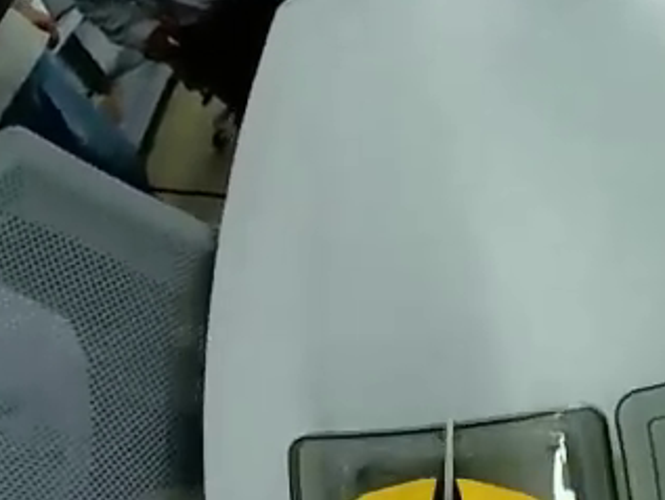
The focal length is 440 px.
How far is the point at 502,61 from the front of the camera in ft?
0.90

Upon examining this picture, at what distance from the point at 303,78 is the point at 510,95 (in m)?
0.16

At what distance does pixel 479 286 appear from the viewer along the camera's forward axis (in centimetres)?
20.2

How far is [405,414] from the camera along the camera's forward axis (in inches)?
7.29

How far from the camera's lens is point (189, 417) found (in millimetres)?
251

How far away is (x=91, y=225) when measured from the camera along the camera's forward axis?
0.24 m

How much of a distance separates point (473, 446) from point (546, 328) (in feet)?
0.25

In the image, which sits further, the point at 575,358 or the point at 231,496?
the point at 231,496

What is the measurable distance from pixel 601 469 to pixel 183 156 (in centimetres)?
167.6

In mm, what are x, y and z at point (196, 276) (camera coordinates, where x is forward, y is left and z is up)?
(279, 90, -16)

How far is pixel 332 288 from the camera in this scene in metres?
0.23

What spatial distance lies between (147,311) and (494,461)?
0.695 ft

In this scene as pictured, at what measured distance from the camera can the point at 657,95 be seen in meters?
0.22

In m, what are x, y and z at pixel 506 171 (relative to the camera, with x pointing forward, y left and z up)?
(0.228, -0.094, 0.045)

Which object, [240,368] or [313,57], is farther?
[313,57]

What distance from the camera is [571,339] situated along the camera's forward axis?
17.3cm

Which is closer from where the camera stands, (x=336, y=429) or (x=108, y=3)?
(x=336, y=429)

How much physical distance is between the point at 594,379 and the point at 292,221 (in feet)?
0.61

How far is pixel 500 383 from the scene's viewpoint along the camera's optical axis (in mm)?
176

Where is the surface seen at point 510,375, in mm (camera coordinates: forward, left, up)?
(176, -77, -55)

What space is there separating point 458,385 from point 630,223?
12.1cm

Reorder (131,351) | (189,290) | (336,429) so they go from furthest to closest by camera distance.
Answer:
(189,290) → (131,351) → (336,429)

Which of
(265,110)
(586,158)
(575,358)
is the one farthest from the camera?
(265,110)
